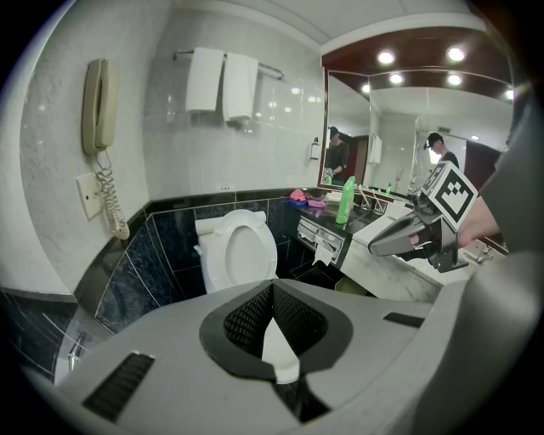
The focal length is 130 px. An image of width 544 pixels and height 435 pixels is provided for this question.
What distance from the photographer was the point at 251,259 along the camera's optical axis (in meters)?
0.638

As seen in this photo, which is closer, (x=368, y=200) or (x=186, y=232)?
(x=186, y=232)

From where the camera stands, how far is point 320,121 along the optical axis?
33.36 inches

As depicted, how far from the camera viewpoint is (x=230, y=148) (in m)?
0.623

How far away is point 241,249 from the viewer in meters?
0.614

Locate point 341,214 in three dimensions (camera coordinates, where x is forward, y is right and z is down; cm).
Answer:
(59.9, 34.9, -0.9)

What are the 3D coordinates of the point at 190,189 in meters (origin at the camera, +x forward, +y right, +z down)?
(0.593, -0.419, -0.142)

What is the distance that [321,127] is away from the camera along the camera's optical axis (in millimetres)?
876

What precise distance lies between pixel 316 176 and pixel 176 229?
108.7cm

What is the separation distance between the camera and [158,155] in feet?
1.484

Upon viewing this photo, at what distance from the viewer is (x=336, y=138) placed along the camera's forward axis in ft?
3.203

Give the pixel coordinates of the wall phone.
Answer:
[99,103]

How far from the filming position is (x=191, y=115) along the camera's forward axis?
0.458 meters

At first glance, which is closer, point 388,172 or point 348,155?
point 348,155

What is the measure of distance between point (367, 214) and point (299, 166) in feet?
1.950

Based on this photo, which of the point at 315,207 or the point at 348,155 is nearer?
the point at 315,207

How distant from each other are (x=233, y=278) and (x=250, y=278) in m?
0.099

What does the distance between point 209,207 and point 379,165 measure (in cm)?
246.9
